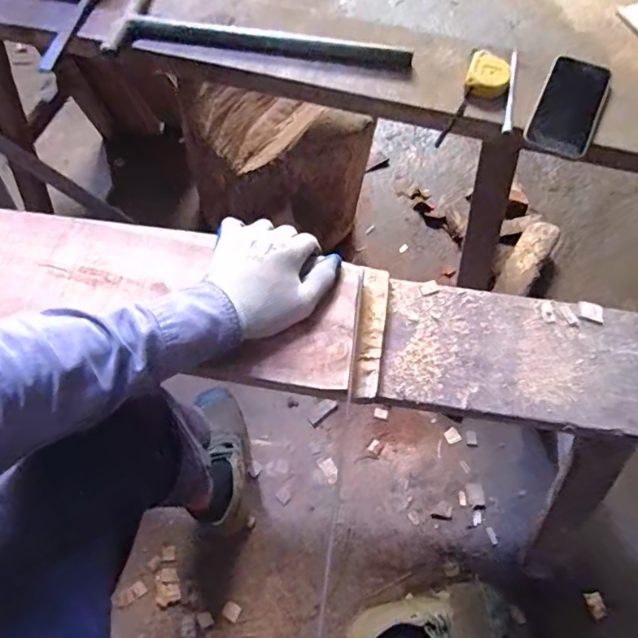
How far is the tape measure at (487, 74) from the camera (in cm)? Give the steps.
Edges: (487, 50), (487, 100)
Physical span across the line of sight ≈ 6.5 cm
Span in the image = 100 - 50 = 50 px
Focal length ≈ 490 px
Distance from the camera = focal length × physical span / span in the image = 490 × 6.5 / 50 = 63.7 cm
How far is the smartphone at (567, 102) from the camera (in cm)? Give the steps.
Edges: (587, 62), (551, 154)
Physical span across the line of sight ≈ 12.7 cm
Span in the image = √((587 - 551)² + (154 - 62)²) = 99 px
Distance from the camera = focal length × physical span / span in the image = 490 × 12.7 / 99 = 62.9 cm
